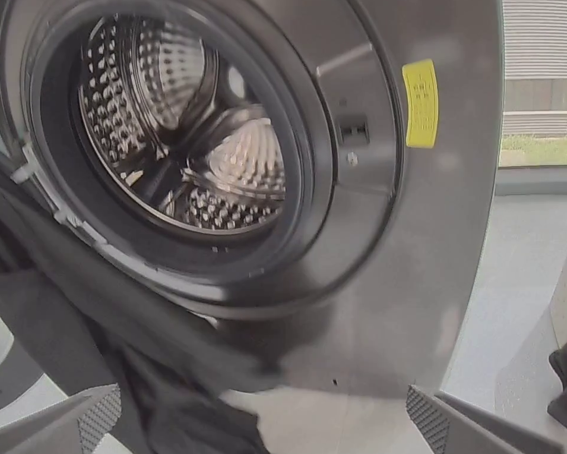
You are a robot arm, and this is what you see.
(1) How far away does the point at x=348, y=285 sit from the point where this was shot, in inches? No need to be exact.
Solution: About 12 in from the camera.
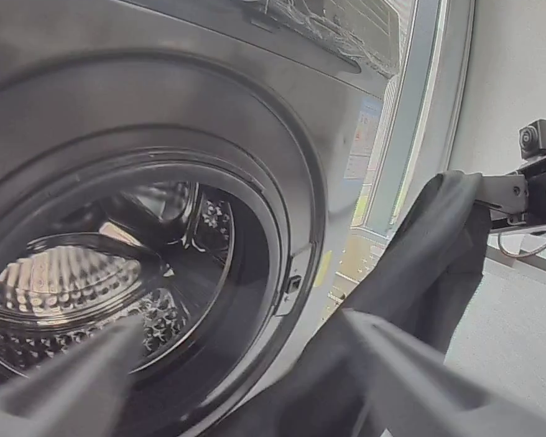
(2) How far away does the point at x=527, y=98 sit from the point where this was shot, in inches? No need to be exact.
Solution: About 70 in from the camera.
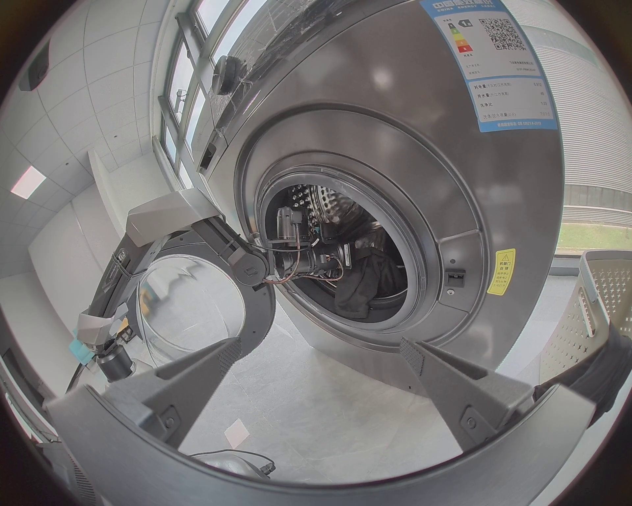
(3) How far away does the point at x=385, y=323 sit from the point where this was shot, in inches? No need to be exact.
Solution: About 11 in from the camera.
